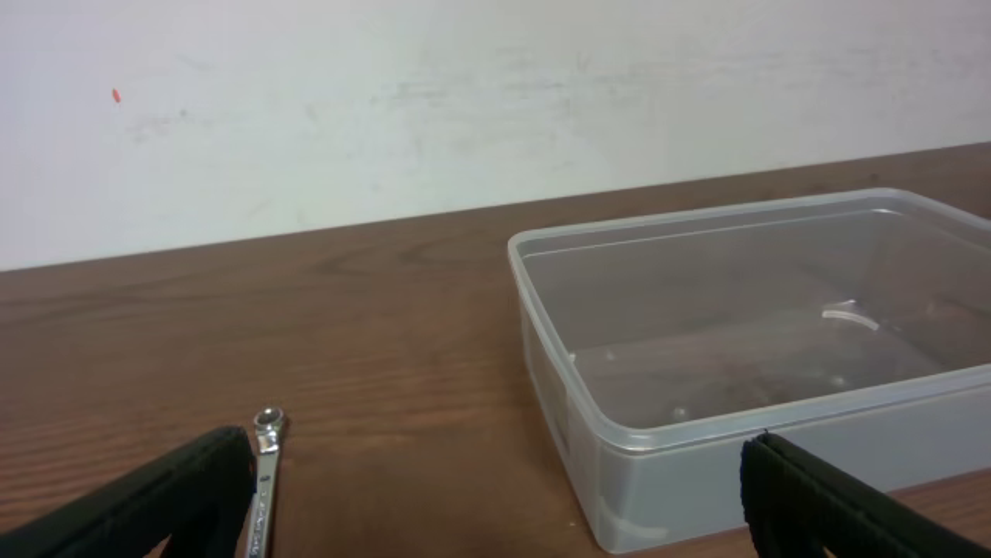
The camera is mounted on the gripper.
If a hand at the photo's centre retreats from the box at x=782, y=316, does it go left or right?
1. right
2. left
2
Which side of the silver wrench at x=270, y=419 is its far side from the gripper, left or right, as the camera sees it?
1. left
2. right
1
